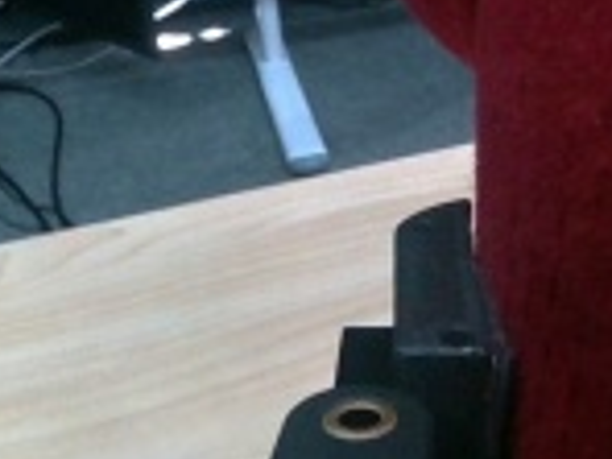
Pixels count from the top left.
Give me the depth of point (39, 155). Give it in cm.

Somewhere near 158 centimeters.

What depth does the camera see point (312, 456) at, in cm?

Its depth is about 7 centimeters.

What is the Euclidean distance between point (411, 138) and point (167, 10), in cm?

The distance is about 61 centimeters.

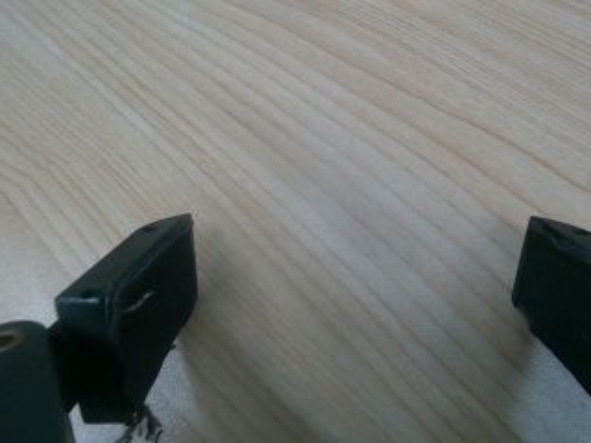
Give me the depth of point (329, 383). Give it in cm.

Somewhere near 10 centimeters.

What depth does the camera see point (265, 277) at, in cm?

Its depth is about 11 centimeters.

What is the Euclidean distance between point (265, 277) and point (425, 157), in cm?

The distance is about 6 centimeters.

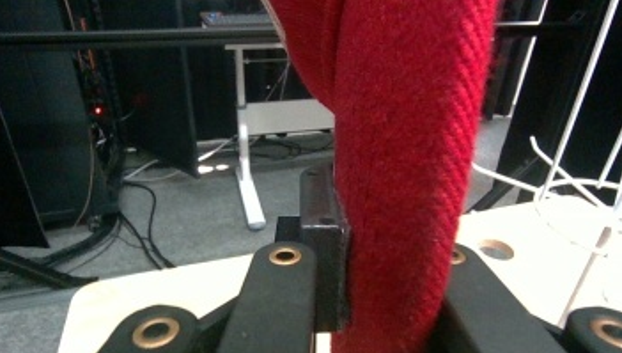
Give me the depth of point (521, 245). Give it in cm.

Somewhere near 56 centimeters.

What depth does the camera see point (507, 227) at, in cm?

Its depth is about 59 centimeters.

What is the Euclidean distance between point (18, 352) and point (521, 245), in cm?

The distance is about 123 centimeters.

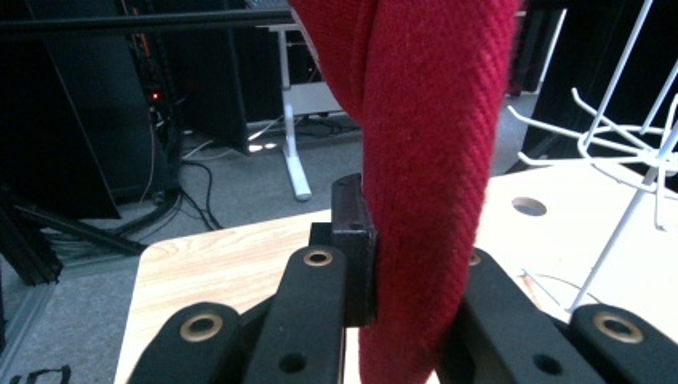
Give me the depth of point (59, 127). Give it in cm.

Somewhere near 101 centimeters.

What depth does the camera see point (242, 172) at, in cm?

Its depth is about 167 centimeters.

What is the Euclidean distance between point (59, 127) and point (85, 237), in cm?

The distance is about 36 centimeters.

